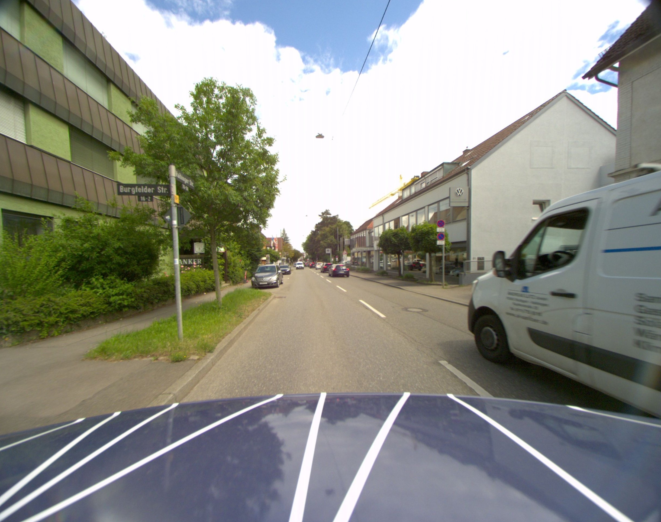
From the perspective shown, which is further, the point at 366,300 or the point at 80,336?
the point at 366,300

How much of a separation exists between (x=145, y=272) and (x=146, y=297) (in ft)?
3.26

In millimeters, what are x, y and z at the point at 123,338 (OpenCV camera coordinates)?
(-4004, 1503, 4620)

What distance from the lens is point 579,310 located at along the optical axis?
7.95 feet

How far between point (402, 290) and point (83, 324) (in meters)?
13.0

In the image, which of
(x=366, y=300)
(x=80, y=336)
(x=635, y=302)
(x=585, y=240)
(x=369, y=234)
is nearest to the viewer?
(x=635, y=302)

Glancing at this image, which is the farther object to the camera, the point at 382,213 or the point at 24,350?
the point at 382,213

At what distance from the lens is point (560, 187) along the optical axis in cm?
1636

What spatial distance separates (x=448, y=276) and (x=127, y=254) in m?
18.7

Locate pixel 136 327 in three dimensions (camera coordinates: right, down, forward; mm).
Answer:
(-5187, 1795, 6403)

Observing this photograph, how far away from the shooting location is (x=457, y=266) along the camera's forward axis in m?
21.6

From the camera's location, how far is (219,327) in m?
5.70

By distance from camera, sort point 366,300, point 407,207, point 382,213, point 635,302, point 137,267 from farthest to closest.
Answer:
point 382,213 → point 407,207 → point 366,300 → point 137,267 → point 635,302

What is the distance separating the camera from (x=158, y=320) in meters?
7.23

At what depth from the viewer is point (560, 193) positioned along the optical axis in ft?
53.5

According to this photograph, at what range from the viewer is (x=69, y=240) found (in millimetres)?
6199

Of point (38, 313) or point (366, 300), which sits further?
point (366, 300)

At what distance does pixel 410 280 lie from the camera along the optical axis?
19.0 m

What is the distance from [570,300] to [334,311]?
6.30 meters

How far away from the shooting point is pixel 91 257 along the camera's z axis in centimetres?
602

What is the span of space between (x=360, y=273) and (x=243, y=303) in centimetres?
2045

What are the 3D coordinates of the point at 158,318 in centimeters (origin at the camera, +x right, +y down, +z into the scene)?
(-537, 181, 753)

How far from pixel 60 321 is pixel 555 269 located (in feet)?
28.1
